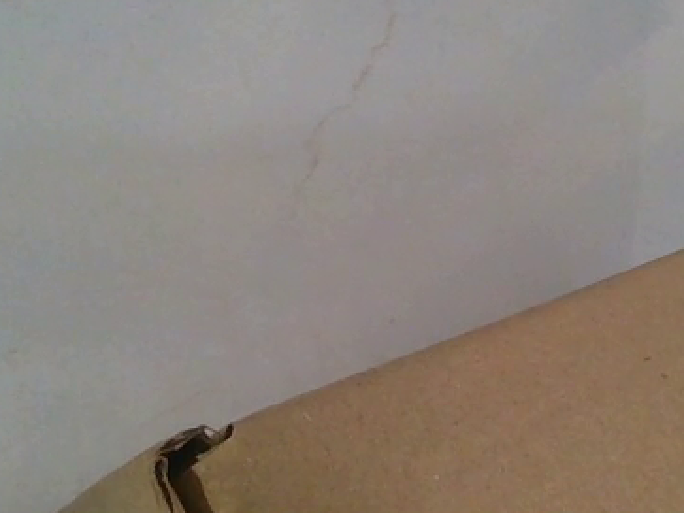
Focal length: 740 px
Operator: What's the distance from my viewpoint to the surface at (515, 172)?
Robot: 15.3 in
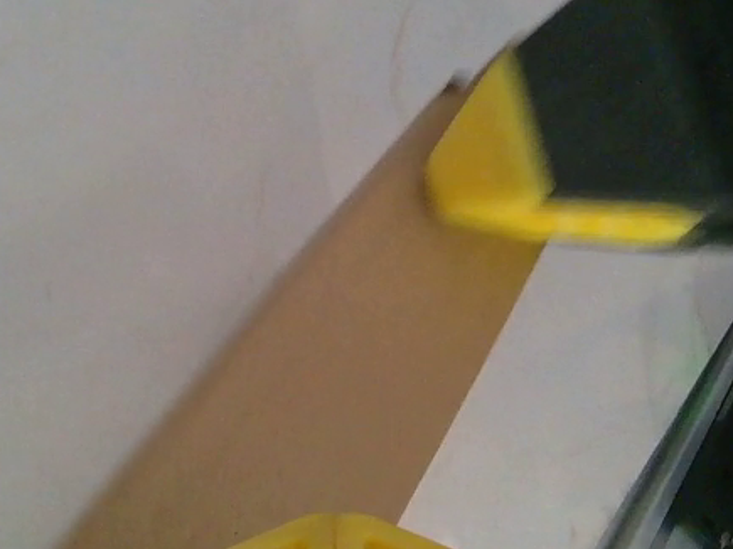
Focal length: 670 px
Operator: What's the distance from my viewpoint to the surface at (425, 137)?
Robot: 7.7 in
